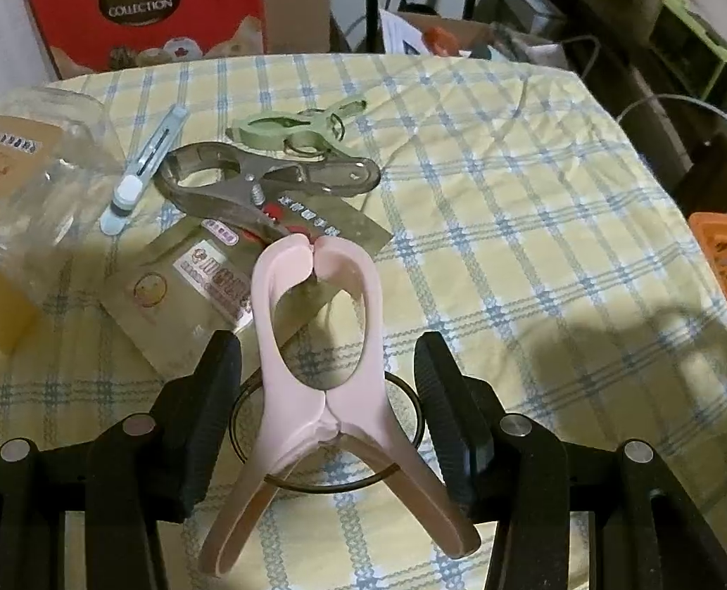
> how far away is the pink clip @ column 322, row 340 from the camera in this shot
A: 5.4 cm
B: 9.8 cm
C: 17.9 cm
D: 3.0 cm
C
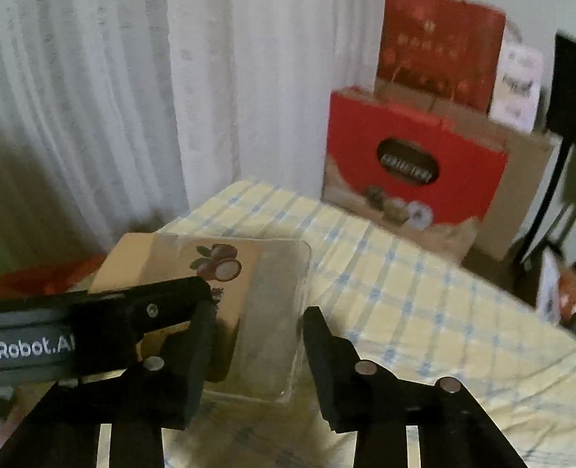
> how far away is the box @ column 226, row 289 from the camera in this shot
A: 39.5 cm
B: 22.8 cm
C: 68.6 cm
D: 13.1 cm
D
